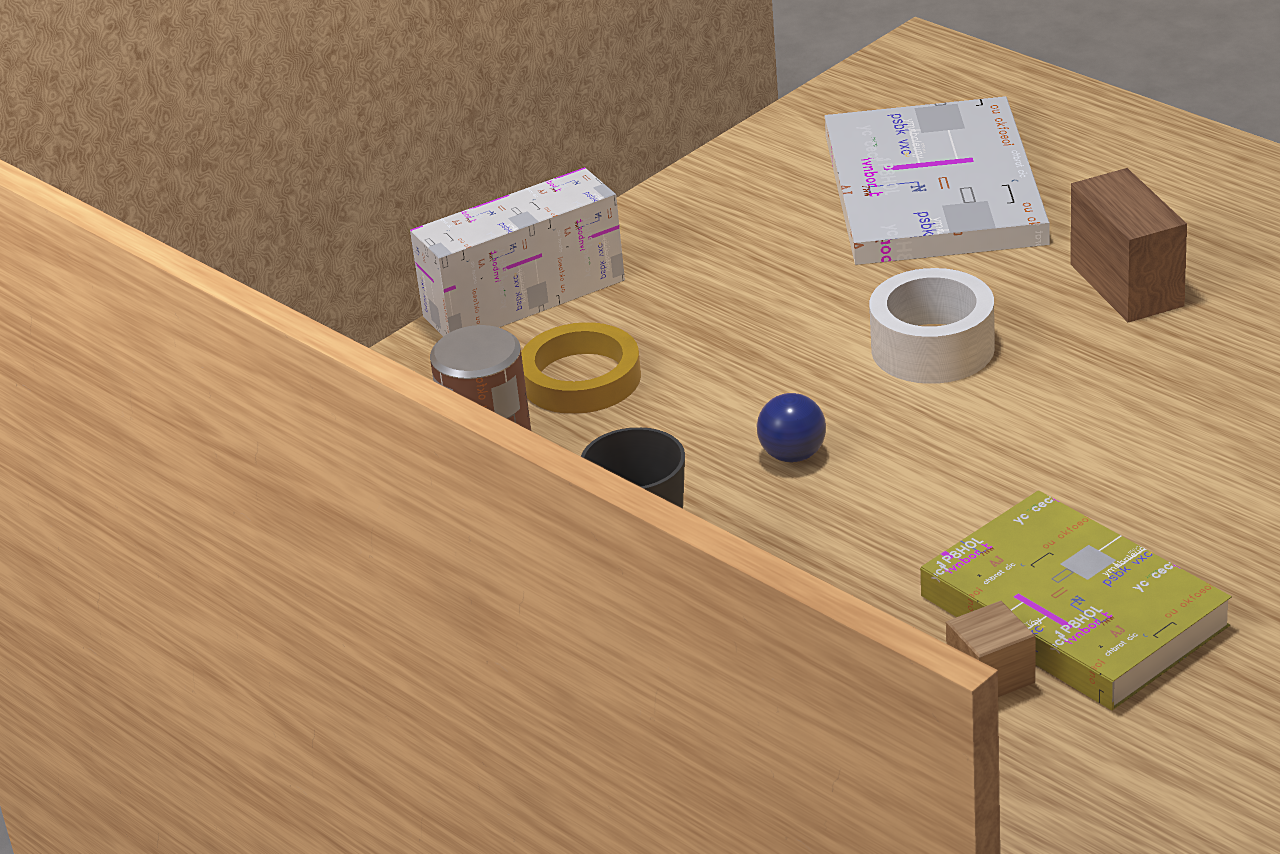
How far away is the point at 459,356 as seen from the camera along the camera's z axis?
233.4 cm

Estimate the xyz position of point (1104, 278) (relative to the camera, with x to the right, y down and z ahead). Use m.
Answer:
(0.404, -0.129, 2.510)

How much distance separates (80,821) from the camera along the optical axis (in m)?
2.33

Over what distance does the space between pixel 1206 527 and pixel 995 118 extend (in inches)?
24.56

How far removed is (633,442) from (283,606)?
0.42 meters

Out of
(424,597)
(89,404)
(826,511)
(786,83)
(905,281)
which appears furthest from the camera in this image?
(786,83)

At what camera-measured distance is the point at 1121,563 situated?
217.9cm

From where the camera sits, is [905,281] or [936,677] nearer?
[936,677]

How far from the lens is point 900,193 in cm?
264.5

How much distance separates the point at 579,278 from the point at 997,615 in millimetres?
628

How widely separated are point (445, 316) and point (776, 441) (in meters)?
0.36

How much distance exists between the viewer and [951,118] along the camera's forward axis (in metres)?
2.75

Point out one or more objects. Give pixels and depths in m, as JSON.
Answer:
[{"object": "ball", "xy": [791, 427], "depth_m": 2.328}]

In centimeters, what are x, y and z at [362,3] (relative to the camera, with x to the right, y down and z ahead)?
(-25.9, -39.5, 269.4)

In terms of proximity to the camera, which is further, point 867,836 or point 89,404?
point 89,404

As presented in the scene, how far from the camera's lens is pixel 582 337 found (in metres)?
2.51

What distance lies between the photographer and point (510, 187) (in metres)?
2.94

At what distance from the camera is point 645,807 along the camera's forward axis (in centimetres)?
167.9
